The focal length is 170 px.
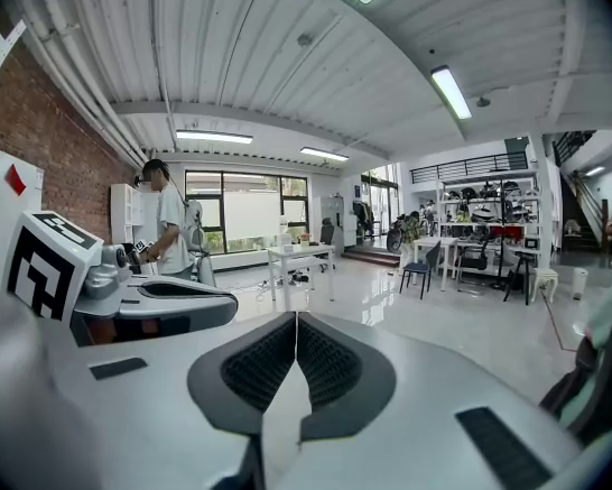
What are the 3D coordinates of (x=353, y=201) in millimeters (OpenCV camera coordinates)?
(1706, -1543, 5817)

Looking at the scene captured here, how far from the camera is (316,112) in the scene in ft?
7.472

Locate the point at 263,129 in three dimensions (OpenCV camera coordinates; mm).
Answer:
(-772, -2144, 2697)

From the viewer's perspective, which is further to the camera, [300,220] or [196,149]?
[300,220]

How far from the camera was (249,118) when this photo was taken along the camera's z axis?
6.778 ft

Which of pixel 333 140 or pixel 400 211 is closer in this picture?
pixel 333 140

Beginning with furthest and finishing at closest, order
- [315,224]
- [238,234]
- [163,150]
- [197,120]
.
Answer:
1. [315,224]
2. [238,234]
3. [163,150]
4. [197,120]

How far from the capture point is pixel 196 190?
145.40 inches

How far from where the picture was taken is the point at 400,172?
4.955 meters

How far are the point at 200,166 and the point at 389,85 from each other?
4244 mm

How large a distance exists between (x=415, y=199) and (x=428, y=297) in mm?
4508

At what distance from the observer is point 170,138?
2390 mm

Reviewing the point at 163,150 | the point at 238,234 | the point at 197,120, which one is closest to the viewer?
the point at 197,120

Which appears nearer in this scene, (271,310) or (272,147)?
(271,310)

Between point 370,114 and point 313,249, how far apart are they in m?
2.459

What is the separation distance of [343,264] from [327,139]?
3.015 metres

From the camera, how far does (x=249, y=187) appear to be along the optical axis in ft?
14.502

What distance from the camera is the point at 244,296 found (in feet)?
8.574

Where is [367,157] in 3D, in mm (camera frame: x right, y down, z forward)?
(1823, -2544, 4481)

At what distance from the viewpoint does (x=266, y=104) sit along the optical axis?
1.997 m

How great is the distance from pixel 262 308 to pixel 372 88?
3350 mm

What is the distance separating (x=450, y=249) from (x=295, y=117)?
377.1 centimetres

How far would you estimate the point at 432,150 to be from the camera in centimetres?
309.3
